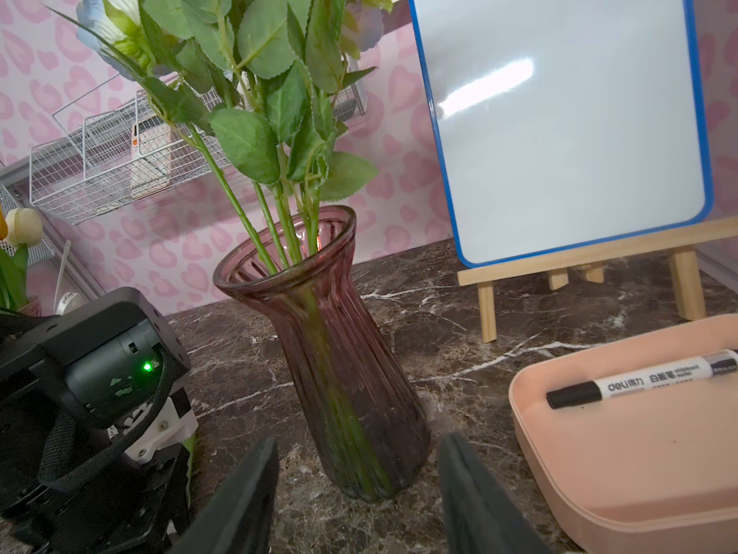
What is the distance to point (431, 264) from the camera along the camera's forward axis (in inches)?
21.46

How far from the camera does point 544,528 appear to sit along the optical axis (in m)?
0.22

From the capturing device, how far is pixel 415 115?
54.6 cm

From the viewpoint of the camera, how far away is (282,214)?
211 millimetres

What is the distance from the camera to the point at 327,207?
22.8 centimetres

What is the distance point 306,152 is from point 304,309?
0.10 metres

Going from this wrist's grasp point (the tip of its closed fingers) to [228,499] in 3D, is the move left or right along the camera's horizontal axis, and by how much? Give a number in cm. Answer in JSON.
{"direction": "left", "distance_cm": 2.7}

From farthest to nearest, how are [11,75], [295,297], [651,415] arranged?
[11,75] → [651,415] → [295,297]

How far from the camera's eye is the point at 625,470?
229mm

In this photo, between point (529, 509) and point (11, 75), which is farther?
point (11, 75)

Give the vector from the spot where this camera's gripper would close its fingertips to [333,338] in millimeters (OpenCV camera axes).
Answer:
(-19, -13, 107)

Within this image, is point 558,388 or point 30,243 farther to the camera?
point 30,243

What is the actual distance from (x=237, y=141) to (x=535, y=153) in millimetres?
277

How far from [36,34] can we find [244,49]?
68.2 cm

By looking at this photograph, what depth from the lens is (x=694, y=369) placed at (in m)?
0.26

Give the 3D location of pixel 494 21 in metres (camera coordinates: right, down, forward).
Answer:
(0.119, -0.229, 0.304)

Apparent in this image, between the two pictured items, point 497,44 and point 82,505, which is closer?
point 82,505

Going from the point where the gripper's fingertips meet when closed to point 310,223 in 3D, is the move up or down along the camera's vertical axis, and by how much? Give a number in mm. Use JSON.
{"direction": "up", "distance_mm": 87}

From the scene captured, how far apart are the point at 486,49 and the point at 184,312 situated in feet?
2.50

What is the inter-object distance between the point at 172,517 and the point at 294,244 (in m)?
0.20

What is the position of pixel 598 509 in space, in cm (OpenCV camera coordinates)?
(15.4, 14.6, 21.7)

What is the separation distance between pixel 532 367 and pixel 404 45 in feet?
1.57

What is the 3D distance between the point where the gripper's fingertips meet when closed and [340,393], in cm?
12.7

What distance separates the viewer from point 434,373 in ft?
1.17

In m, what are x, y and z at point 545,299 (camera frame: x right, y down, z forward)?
(0.216, 0.026, 0.393)

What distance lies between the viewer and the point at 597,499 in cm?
22.1

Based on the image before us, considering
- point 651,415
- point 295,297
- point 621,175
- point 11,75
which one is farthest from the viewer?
point 11,75
